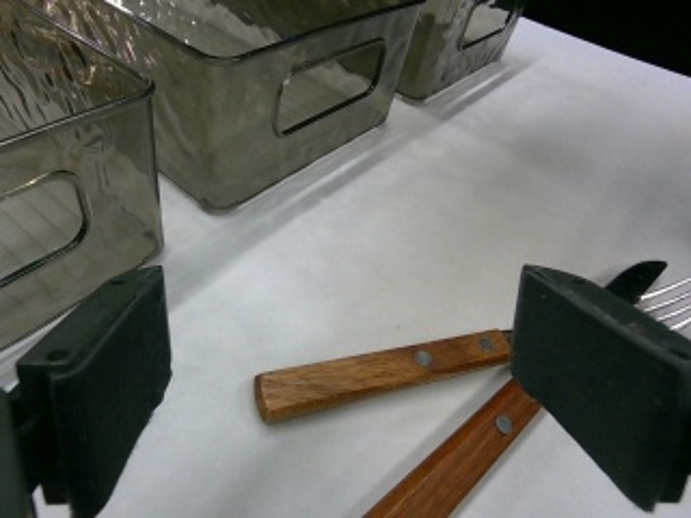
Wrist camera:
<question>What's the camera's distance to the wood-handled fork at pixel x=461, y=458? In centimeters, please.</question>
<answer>15.2 cm</answer>
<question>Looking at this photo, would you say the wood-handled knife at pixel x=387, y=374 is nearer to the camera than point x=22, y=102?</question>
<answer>yes</answer>
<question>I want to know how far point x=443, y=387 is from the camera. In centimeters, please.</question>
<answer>18.1 cm</answer>
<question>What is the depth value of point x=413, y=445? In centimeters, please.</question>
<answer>16.2 cm</answer>
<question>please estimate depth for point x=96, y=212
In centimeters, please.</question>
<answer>15.1 cm</answer>
